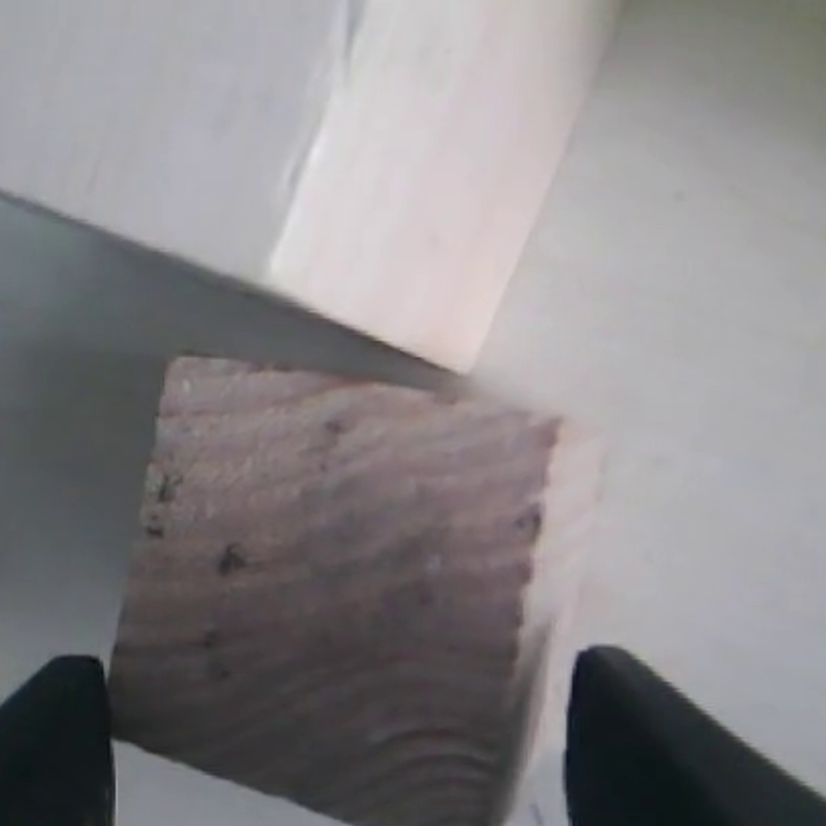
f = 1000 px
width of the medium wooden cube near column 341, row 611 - 5.0 centimetres
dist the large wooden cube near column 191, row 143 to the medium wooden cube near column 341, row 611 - 5.3 centimetres
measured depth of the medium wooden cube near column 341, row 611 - 11.3 centimetres
